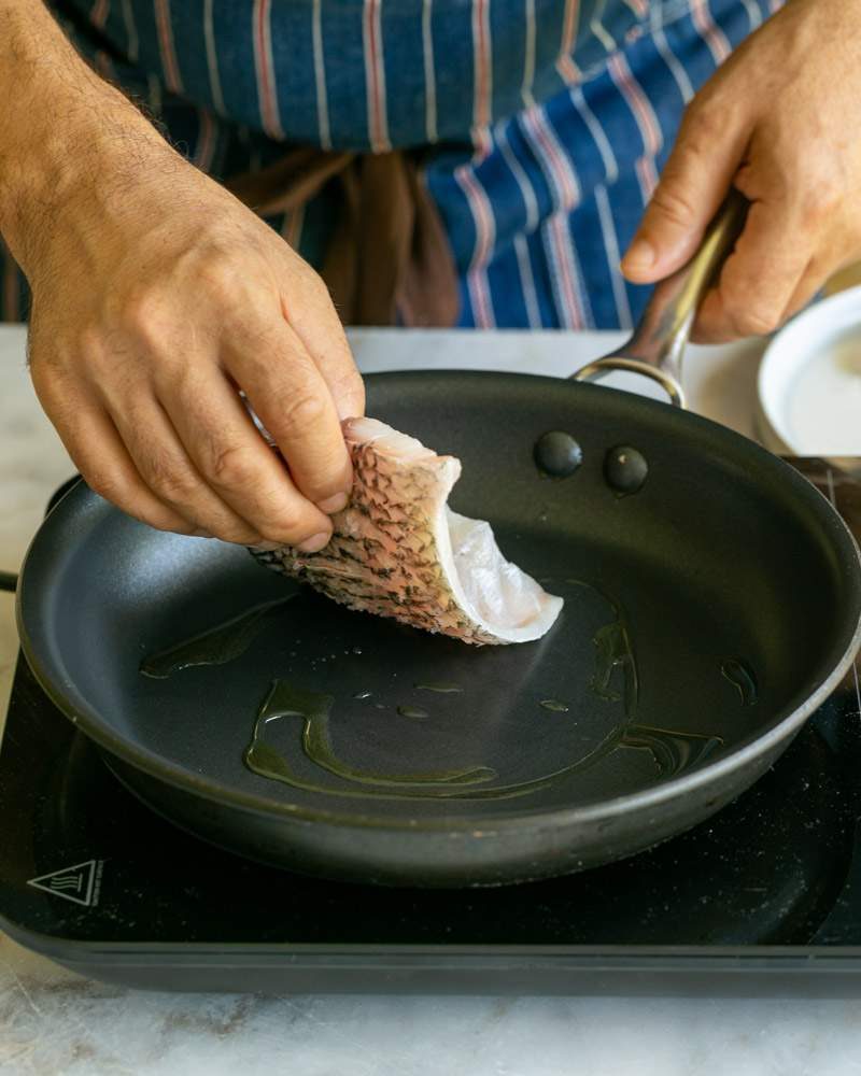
From the viewpoint of this photo, point column 168, row 597 is 0.70m away.
The range from the camera to point column 90, row 567 is 0.67m.
distance from point column 168, row 597 to the raw fish fillet near column 418, row 550 is roughly 0.10m
Of point column 836, row 405 and the raw fish fillet, the one in front from the camera's view is the raw fish fillet.
